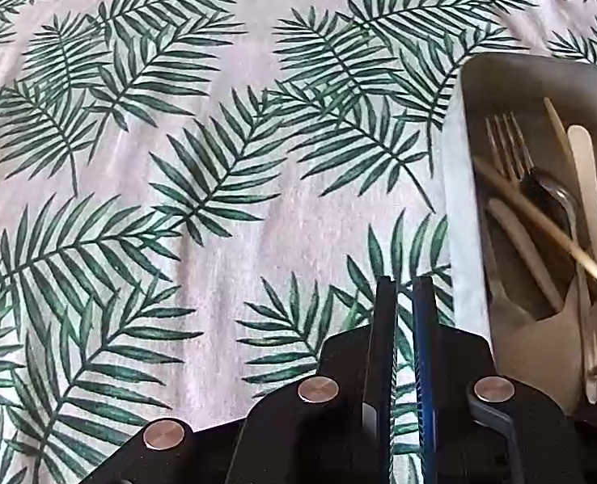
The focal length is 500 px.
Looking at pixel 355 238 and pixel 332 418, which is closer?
pixel 332 418

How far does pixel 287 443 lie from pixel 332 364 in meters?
0.025

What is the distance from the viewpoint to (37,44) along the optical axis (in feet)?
1.077

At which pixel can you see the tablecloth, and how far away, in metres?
(164,104), 0.297 metres

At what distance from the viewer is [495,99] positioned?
25.3cm

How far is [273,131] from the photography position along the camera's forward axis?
285 mm

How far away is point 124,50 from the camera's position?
0.319 meters

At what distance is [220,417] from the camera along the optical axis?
216mm

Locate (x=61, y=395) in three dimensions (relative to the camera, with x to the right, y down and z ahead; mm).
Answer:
(-120, 78, 221)

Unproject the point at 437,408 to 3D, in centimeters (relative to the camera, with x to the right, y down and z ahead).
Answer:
(2.3, 3.0, 8.1)

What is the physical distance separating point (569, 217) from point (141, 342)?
22.4 centimetres

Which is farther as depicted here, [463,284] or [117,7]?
[117,7]

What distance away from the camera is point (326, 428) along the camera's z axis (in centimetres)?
8.2

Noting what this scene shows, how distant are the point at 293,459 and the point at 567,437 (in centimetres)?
4.2

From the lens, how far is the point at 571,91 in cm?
25.0

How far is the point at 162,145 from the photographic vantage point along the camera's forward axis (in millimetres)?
282

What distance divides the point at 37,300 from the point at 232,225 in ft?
0.385
